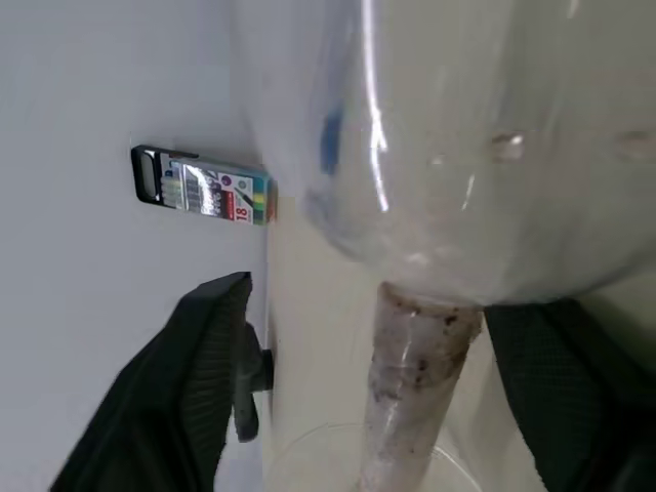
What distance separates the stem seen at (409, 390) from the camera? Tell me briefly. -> Looking through the camera, the stem seen at (409, 390) is about 9 centimetres away.
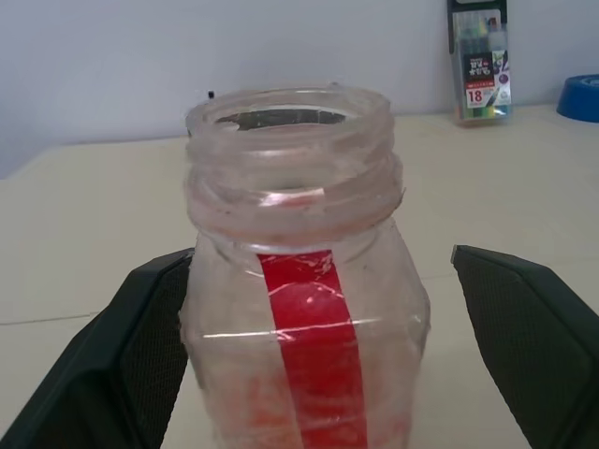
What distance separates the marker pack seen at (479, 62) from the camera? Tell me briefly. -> Looking through the camera, the marker pack seen at (479, 62) is about 51 centimetres away.
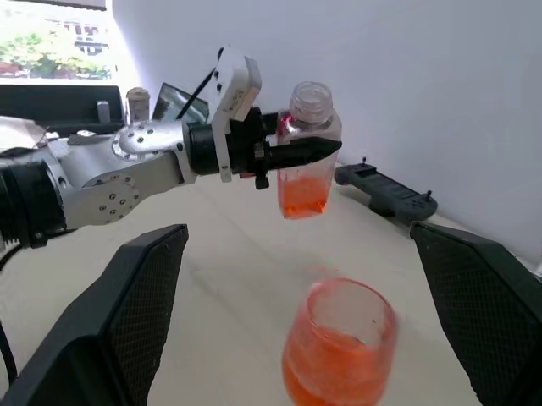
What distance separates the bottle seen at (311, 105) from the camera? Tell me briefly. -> Looking through the camera, the bottle seen at (311, 105) is about 30 centimetres away.
